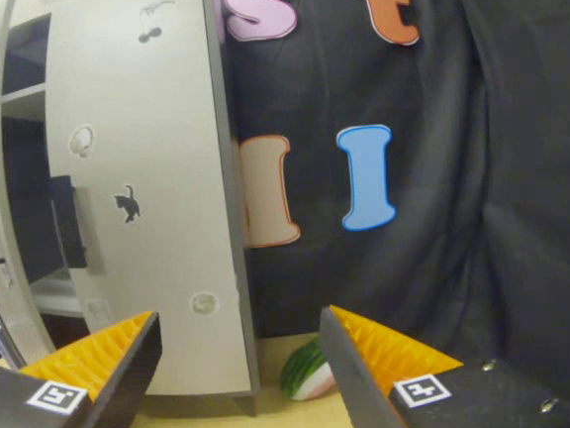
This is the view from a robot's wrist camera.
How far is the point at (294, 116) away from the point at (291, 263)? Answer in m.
0.473 metres
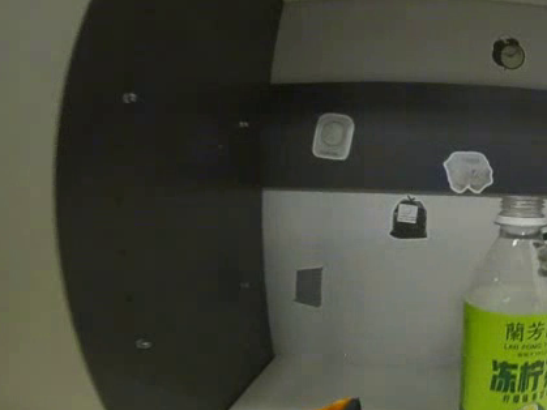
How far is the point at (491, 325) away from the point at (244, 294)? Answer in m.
0.245 metres
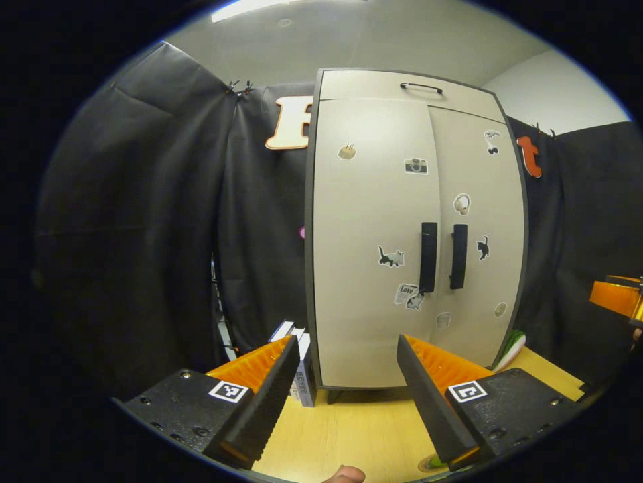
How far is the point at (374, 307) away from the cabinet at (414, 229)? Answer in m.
0.186 metres
